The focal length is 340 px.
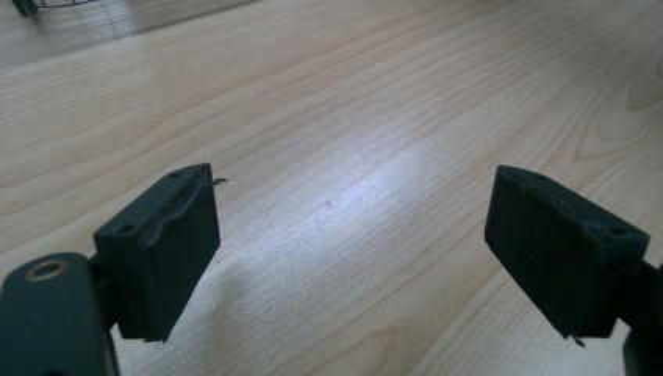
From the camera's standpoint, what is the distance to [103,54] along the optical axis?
0.168 metres

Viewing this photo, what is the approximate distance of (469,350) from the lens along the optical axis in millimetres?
124

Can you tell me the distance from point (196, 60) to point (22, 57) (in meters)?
0.077

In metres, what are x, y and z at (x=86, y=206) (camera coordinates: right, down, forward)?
(-0.094, 0.007, 0.130)

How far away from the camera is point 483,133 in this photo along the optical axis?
0.181 meters

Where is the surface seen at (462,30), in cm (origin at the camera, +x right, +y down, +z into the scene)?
(8.8, -10.6, 22.7)

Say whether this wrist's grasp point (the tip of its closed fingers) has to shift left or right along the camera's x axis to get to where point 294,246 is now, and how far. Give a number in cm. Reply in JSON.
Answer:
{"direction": "left", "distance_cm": 2.4}

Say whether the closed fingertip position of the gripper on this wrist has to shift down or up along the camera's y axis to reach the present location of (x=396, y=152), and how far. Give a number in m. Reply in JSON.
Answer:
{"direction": "up", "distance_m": 0.019}

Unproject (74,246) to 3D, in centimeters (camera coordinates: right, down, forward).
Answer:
(-9.3, 2.1, 12.2)

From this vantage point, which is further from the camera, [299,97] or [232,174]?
[299,97]

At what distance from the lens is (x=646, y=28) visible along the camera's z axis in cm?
26.8

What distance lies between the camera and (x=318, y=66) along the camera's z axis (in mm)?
187

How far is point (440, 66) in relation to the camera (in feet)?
0.668

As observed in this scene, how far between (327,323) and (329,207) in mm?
46

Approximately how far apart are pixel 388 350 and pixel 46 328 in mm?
101

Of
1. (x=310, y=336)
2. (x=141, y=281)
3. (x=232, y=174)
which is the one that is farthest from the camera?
(x=232, y=174)

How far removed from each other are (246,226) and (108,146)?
70 millimetres

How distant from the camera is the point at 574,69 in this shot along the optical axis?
8.84 inches

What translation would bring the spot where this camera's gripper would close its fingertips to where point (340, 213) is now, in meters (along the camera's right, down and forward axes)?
(-0.006, 0.009, 0.033)

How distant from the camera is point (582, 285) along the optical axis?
0.069m

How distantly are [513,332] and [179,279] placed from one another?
0.401ft

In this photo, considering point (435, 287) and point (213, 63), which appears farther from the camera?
point (213, 63)

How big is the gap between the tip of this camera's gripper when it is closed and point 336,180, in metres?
0.042

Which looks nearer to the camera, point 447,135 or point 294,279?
point 294,279

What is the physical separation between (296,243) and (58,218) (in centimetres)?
8.9

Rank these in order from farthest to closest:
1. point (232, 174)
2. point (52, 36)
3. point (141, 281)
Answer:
1. point (52, 36)
2. point (232, 174)
3. point (141, 281)

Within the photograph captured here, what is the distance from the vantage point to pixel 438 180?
0.161 m
